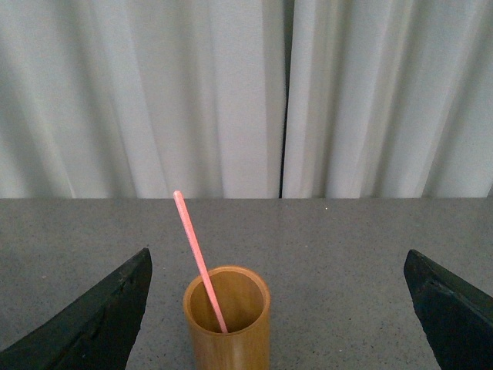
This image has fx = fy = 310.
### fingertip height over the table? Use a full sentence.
The fingertips are 29.0 centimetres off the table.

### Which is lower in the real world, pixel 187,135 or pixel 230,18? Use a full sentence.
Of pixel 187,135 and pixel 230,18, pixel 187,135 is lower.

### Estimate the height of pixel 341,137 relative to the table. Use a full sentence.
Pixel 341,137 is 13.0 centimetres above the table.

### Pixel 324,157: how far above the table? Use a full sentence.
Relative to the table, the height of pixel 324,157 is 7.9 centimetres.

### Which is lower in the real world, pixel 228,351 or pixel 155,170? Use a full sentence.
Of pixel 228,351 and pixel 155,170, pixel 155,170 is lower.

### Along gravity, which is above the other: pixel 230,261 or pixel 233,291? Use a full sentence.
Of pixel 230,261 and pixel 233,291, pixel 233,291 is higher.

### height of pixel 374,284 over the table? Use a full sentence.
Pixel 374,284 is 0.0 centimetres above the table.

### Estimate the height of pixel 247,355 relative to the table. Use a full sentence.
Measured up from the table, pixel 247,355 is at 9.9 centimetres.

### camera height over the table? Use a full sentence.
The camera is 36.0 centimetres above the table.

